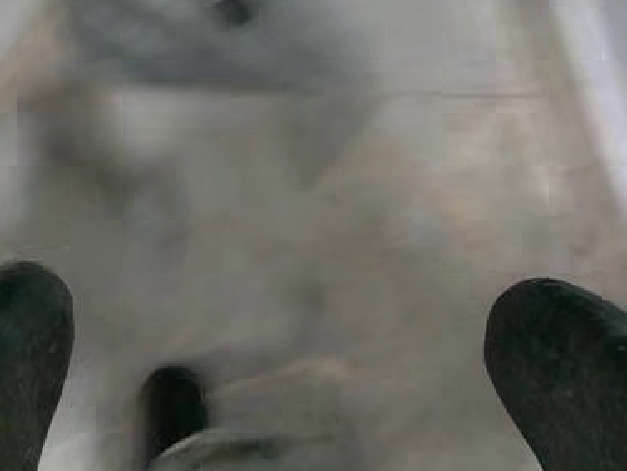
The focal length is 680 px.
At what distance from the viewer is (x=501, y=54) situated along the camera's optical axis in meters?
0.784

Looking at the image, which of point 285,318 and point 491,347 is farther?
point 285,318

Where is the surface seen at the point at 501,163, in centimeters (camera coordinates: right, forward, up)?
(19.9, 75.4, 7.6)

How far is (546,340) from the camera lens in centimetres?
9.2

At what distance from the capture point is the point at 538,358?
0.306 ft

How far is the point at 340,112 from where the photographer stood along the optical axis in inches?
29.60

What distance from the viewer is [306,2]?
0.774 meters

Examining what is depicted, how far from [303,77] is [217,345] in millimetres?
312

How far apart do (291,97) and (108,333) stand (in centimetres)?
32.1

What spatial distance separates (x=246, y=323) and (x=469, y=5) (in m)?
0.443

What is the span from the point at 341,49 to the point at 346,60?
0.049ft

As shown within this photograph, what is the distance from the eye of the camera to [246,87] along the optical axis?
733mm

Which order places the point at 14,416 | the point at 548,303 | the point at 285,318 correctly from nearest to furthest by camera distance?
the point at 14,416, the point at 548,303, the point at 285,318

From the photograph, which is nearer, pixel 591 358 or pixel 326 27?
pixel 591 358

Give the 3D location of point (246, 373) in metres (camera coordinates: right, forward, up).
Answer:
(-0.063, 0.638, -0.131)

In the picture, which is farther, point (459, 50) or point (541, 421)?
point (459, 50)

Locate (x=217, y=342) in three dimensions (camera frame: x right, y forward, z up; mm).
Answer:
(-91, 636, -101)

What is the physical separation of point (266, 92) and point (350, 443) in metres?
0.374

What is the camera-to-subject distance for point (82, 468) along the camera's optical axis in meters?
0.586

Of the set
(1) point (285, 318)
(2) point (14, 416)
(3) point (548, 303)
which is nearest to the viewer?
(2) point (14, 416)

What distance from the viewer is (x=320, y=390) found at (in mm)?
652

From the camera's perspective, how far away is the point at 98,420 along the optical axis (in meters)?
0.597

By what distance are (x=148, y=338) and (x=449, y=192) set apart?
1.145 feet
